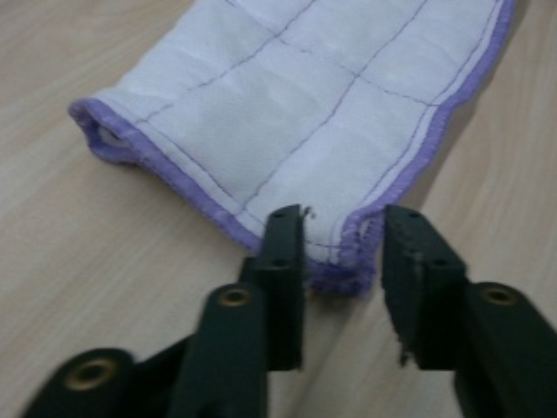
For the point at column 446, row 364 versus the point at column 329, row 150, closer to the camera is the point at column 446, row 364.
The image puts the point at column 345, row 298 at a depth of 11.0 centimetres.
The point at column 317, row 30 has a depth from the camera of 18.5 centimetres.
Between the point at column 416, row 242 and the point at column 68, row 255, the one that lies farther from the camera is the point at column 68, row 255.
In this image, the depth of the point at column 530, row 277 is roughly 12.5 centimetres.
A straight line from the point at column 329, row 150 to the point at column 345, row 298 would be 6.0 centimetres long.
